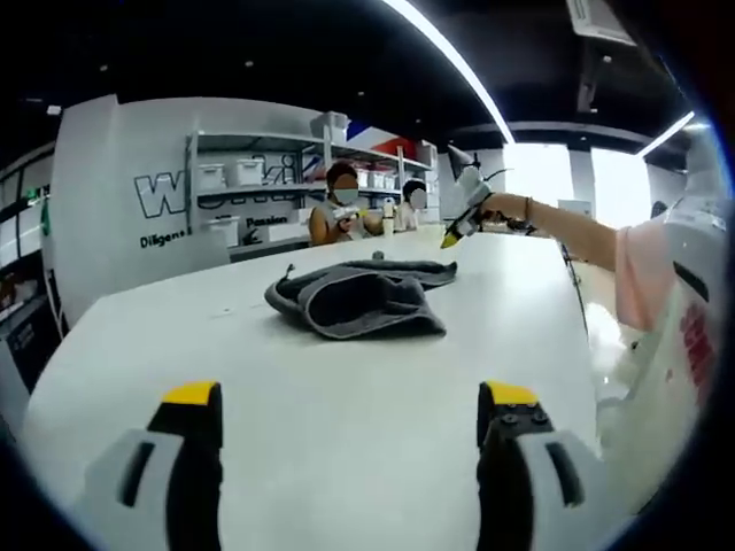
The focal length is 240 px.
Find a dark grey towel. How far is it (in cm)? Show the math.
Pixel: (350, 299)
Endpoints: (270, 304), (423, 295)
Span in the image = sqrt((423 - 270)^2 + (304 - 295)^2) = 153 px
True span ≈ 25.1 cm
Depth = focal length * true span / span in the image = 240 * 25.1 / 153 = 39.4 cm
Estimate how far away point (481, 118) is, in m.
4.080
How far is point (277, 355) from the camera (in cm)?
29.2
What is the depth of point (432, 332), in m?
0.338
